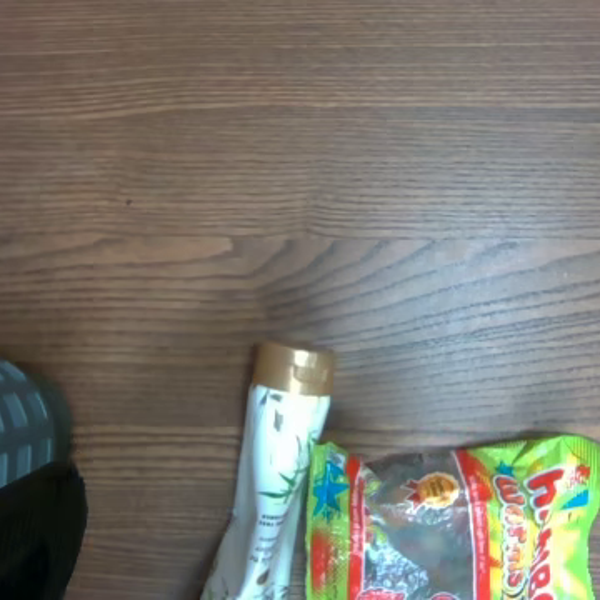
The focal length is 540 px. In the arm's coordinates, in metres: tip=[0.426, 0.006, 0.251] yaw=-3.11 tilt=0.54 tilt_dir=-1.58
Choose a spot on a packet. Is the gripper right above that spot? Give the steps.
Packet: at (450, 524)
Going straight down, the gripper lands at: (351, 386)
Offset right in the picture: about 0.057 m
Offset up in the picture: about -0.074 m
Picture right, in the arm's axes = (cos(yaw), sin(yaw)) = (cos(-3.11), sin(-3.11)) = (-1.000, -0.032)
Picture up, in the arm's axes = (-sin(yaw), cos(yaw)) = (0.032, -1.000)
Move = offset right * picture right + offset up * picture up = 0.057 * (-1.000, -0.032) + (-0.074) * (0.032, -1.000) = (-0.059, 0.072) m
Goal = tip + move = (0.426, 0.006) + (-0.059, 0.072) = (0.367, 0.078) m
Distance to move = sqrt((-0.059)^2 + 0.072^2) = 0.093 m
Lined up (within 0.02 m)? 0.093 >= 0.02, so no
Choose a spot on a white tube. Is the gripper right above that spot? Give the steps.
White tube: at (295, 372)
Going straight down, the gripper lands at: (351, 386)
Offset right in the picture: about -0.032 m
Offset up in the picture: about 0.011 m
Picture right, in the arm's axes = (cos(yaw), sin(yaw)) = (cos(-3.11), sin(-3.11)) = (-1.000, -0.032)
Picture up, in the arm's axes = (-sin(yaw), cos(yaw)) = (0.032, -1.000)
Move = offset right * picture right + offset up * picture up = -0.032 * (-1.000, -0.032) + 0.011 * (0.032, -1.000) = (0.032, -0.010) m
Goal = tip + move = (0.426, 0.006) + (0.032, -0.010) = (0.458, -0.004) m
Distance to move = sqrt(0.032^2 + (-0.010)^2) = 0.034 m
Lined up (within 0.02 m)? 0.034 >= 0.02, so no
